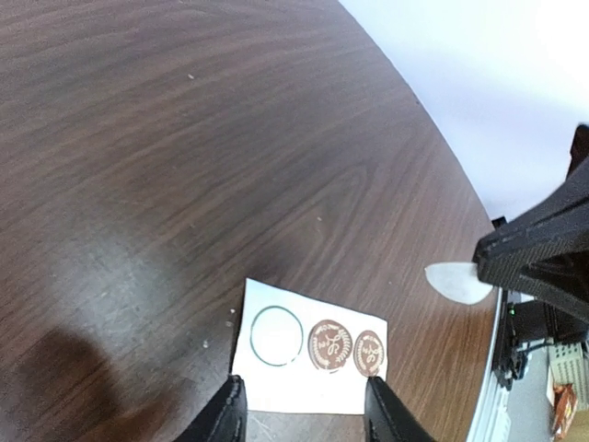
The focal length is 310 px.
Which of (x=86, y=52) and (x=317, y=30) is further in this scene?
(x=317, y=30)

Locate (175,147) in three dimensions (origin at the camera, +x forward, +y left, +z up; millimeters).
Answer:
(157, 70, 45)

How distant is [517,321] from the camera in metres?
0.347

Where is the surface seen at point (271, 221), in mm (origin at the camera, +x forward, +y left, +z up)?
(181, 19, 5)

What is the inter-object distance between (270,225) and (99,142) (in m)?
0.106

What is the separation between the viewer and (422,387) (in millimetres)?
220

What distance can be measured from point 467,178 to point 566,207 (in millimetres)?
471

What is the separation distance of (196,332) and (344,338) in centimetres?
9.3

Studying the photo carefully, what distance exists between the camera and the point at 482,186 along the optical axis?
1.624ft

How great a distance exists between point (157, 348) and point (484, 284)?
0.138 metres

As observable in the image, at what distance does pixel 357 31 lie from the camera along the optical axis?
386mm

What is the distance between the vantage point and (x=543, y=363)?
1.614ft

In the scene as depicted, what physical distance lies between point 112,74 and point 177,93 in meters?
0.043

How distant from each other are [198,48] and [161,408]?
0.224 meters

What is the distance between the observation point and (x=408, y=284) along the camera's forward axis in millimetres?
247

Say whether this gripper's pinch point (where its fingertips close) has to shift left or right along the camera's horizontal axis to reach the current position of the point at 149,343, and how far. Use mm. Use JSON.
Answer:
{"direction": "left", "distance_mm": 68}

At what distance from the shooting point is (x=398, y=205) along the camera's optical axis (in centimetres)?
27.5

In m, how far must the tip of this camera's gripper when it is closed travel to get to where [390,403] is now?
0.031

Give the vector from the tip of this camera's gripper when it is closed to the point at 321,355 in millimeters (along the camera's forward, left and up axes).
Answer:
(76, -10, -20)

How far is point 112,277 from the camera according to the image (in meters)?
0.117

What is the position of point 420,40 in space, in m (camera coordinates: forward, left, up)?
(0.413, -0.190, 0.306)

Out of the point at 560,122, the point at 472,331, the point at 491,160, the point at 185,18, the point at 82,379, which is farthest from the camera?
the point at 491,160

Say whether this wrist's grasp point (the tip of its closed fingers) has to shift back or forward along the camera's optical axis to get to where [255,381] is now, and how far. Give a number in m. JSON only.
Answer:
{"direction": "forward", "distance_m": 0.048}

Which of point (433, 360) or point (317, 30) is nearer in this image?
point (433, 360)

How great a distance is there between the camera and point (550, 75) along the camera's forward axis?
1.079 ft

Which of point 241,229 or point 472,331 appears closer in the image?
point 241,229

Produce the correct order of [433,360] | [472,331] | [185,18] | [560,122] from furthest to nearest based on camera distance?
[560,122]
[472,331]
[433,360]
[185,18]
